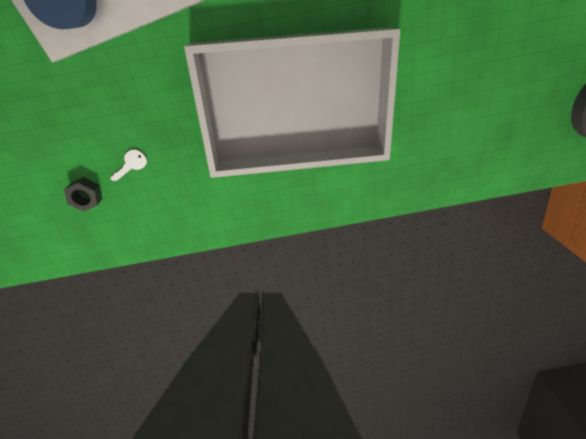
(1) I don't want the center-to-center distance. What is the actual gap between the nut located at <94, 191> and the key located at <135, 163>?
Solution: 1.7 cm.
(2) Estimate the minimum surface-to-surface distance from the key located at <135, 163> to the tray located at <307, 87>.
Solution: 7.2 cm.
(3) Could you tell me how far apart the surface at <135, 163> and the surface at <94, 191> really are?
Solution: 5.6 cm.
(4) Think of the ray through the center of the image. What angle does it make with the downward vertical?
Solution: 31 degrees.
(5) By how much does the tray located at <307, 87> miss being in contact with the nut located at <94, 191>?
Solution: 13.4 cm.
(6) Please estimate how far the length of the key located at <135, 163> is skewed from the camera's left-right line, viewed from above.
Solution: 36 degrees.
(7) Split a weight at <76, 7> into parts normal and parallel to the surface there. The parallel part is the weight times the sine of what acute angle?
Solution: 0 degrees.
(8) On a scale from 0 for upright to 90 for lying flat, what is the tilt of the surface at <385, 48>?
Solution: 1 degree.
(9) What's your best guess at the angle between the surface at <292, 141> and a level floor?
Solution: 0 degrees.
